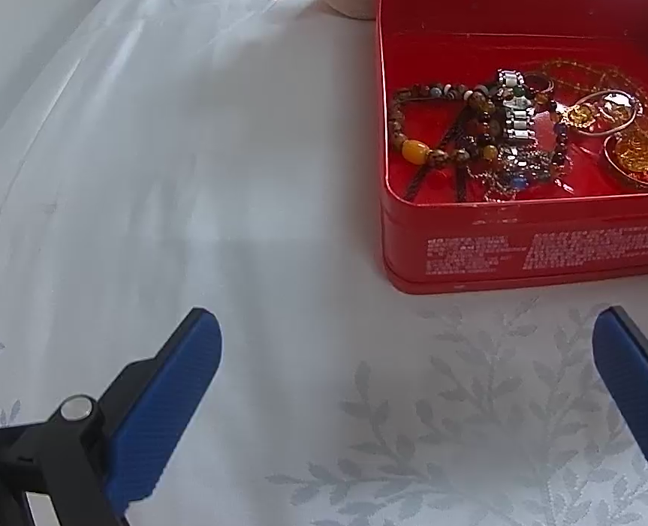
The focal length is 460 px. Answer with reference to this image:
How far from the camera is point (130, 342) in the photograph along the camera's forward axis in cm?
22.8

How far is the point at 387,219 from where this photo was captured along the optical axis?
184 mm

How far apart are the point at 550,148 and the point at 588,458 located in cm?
17.7

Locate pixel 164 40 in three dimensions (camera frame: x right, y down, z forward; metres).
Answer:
(-0.158, -0.200, 0.380)

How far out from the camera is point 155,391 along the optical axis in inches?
3.30

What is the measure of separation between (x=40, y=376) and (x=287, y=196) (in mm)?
183

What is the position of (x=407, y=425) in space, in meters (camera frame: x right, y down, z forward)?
(0.033, 0.071, 0.188)

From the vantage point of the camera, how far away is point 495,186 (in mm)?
240

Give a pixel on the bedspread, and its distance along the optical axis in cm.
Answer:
[330,484], 18.0 cm

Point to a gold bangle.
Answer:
(641,154)

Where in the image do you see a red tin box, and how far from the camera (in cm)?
(585, 243), 17.6 cm

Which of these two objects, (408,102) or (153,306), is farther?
(408,102)

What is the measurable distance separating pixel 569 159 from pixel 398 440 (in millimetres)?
182

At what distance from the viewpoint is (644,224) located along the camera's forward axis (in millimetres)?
163

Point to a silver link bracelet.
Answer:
(514,116)

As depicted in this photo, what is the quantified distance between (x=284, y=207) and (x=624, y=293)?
0.620 ft

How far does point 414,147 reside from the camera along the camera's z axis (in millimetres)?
252

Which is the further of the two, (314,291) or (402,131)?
(402,131)

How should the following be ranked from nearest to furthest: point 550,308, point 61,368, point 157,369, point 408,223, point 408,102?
point 157,369 < point 408,223 < point 550,308 < point 61,368 < point 408,102

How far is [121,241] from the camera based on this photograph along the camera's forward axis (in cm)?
26.3

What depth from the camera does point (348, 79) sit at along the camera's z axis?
1.014 ft
